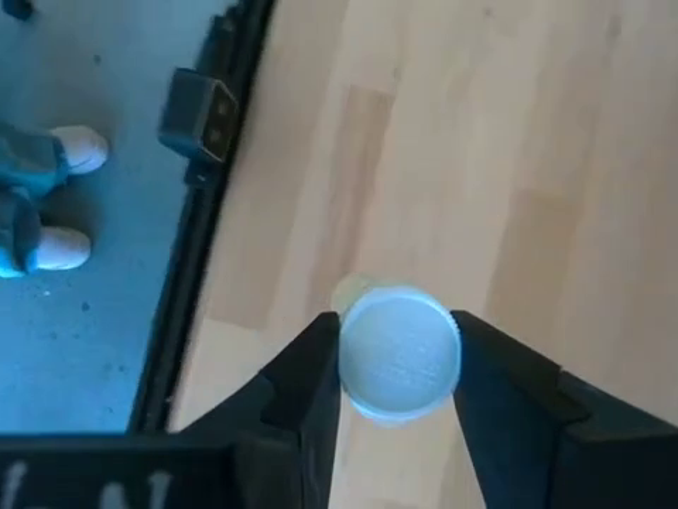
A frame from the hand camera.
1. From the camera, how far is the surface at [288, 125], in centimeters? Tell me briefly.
32.0 centimetres or so.
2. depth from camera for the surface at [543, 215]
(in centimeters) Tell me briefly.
30.6 centimetres or so.
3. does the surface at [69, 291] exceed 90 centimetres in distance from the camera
Yes
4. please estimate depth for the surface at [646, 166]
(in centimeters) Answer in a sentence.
I'd estimate 30.3 centimetres.
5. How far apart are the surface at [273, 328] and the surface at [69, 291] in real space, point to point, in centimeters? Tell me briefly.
Straight line: 106.6 centimetres.
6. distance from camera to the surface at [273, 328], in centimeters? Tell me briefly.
Approximately 31.6 centimetres.
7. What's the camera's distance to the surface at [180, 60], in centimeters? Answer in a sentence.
It's about 116.3 centimetres away.
